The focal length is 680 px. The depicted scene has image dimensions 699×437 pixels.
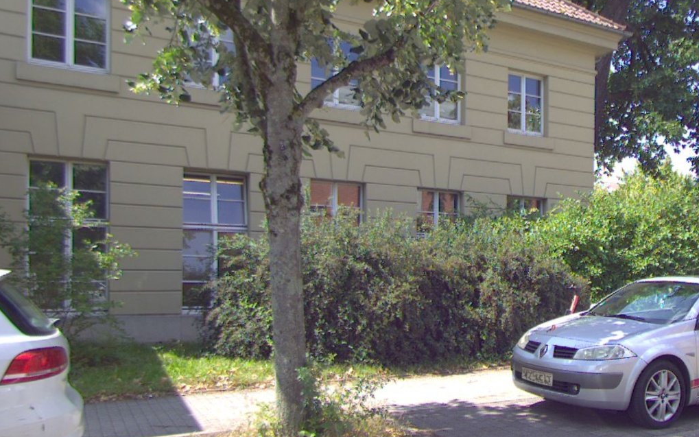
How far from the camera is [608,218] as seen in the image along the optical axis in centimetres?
1229

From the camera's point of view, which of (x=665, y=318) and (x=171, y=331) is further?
(x=171, y=331)

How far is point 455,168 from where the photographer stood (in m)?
16.4

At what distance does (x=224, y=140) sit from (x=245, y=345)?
545 cm

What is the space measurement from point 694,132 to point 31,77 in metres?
18.7

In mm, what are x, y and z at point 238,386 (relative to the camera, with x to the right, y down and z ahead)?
(-1256, 1867, 7986)

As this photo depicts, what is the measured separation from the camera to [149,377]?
8081mm

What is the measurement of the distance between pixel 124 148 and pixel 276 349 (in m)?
9.37

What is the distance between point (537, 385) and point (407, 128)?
10408 mm

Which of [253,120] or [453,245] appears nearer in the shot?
[253,120]

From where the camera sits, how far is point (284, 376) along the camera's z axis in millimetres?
5356

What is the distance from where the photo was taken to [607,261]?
1185 cm

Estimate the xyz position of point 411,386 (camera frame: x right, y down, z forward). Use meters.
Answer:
(0.72, 1.89, 7.80)

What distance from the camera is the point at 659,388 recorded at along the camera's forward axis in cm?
583

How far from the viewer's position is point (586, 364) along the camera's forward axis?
5791mm

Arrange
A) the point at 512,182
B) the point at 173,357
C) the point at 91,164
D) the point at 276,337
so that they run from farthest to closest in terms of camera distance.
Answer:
the point at 512,182, the point at 91,164, the point at 173,357, the point at 276,337

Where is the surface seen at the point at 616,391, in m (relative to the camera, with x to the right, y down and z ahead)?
(2.40, 1.49, 5.73)

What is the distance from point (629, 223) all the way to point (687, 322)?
6.52m

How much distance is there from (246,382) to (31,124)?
7.42 metres

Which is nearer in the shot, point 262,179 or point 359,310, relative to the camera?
point 262,179

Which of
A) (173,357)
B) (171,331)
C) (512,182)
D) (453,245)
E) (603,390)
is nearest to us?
(603,390)

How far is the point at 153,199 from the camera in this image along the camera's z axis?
1389 cm

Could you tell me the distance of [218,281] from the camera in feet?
35.6
